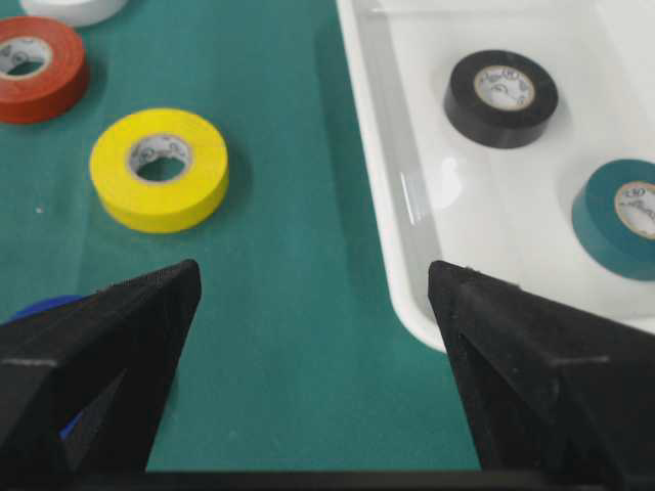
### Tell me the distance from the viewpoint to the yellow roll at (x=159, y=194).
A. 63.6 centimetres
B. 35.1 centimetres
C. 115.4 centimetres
B.

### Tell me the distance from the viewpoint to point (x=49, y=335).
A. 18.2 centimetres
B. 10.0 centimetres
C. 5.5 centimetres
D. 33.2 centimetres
B.

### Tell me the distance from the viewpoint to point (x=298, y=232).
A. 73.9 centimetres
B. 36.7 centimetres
B.

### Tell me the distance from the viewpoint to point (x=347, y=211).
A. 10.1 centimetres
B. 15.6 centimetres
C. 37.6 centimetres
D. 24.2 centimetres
C.

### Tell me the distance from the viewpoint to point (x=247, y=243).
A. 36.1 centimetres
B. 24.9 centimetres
A.

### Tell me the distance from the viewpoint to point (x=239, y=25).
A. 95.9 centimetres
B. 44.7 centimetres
B.

